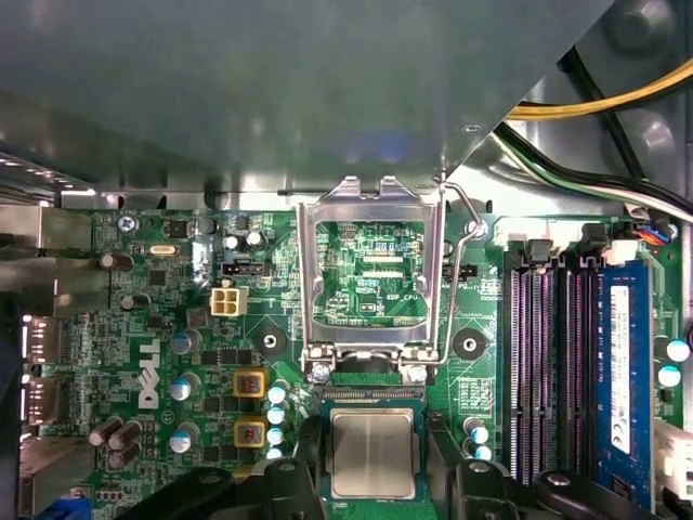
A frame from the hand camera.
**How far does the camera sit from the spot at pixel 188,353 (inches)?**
6.4 in

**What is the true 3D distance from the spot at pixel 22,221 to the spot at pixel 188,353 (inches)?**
2.8 in

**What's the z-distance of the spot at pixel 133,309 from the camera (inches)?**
6.4 in

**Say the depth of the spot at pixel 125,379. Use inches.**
6.4 in

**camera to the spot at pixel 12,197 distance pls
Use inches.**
5.9 in

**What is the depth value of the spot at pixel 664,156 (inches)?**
6.7 in

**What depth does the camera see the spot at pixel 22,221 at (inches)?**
5.4 in

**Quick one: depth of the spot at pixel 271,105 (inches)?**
3.4 in

